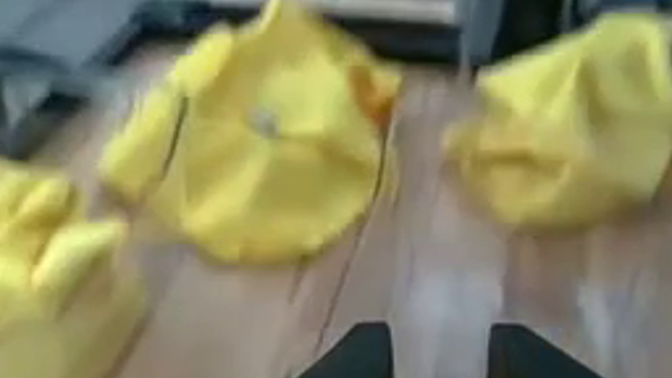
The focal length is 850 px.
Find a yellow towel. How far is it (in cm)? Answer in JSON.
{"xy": [589, 119], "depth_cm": 58.9}
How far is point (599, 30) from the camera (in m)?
0.612
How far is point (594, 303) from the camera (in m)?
0.521
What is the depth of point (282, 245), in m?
0.546
